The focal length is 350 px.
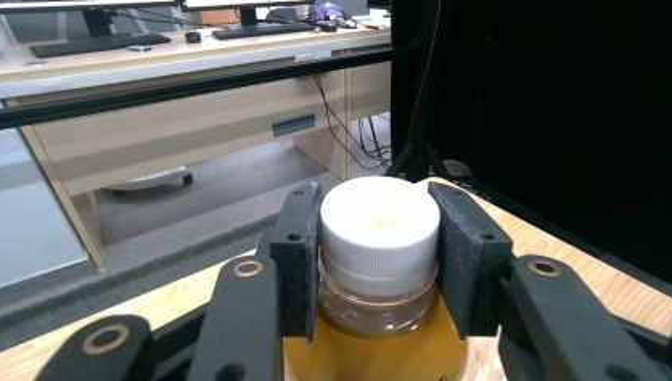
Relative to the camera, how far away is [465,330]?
75mm

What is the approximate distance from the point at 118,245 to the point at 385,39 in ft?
4.715

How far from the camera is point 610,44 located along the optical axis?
102.9 centimetres

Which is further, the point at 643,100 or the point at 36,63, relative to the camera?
the point at 36,63

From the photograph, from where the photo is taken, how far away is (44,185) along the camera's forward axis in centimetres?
113.4

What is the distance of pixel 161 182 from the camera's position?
1770 millimetres

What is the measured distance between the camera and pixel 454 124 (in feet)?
5.214

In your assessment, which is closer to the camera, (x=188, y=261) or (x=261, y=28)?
(x=188, y=261)

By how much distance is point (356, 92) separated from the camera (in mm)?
1671

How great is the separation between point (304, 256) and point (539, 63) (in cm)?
144.1

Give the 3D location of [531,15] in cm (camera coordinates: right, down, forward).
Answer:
(67.9, -61.0, 120.0)

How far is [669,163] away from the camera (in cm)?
99.0

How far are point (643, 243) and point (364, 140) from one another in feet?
4.142

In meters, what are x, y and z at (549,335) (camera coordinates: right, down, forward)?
(0.031, 0.021, 0.051)

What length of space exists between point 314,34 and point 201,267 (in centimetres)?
105.0

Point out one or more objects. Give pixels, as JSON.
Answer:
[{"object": "white cap", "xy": [380, 219]}]

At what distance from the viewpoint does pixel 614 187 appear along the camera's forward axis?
1131mm

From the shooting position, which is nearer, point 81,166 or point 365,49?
point 81,166
